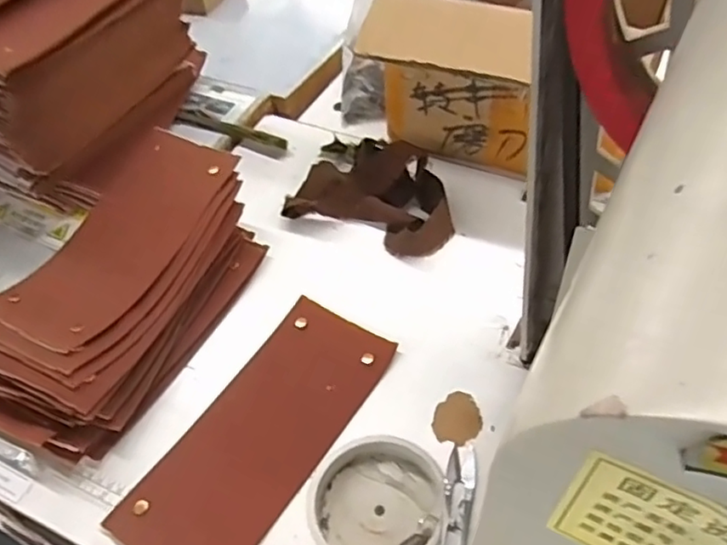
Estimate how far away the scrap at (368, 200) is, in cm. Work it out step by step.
Edge pixels: (304, 178), (455, 231)
True span: about 17.0 cm
Apparent span = sqrt((455 - 304)^2 + (231 - 178)^2) = 160 px
Focal length: about 620 px
Depth = focal length * true span / apparent span = 620 * 17.0 / 160 = 65.9 cm
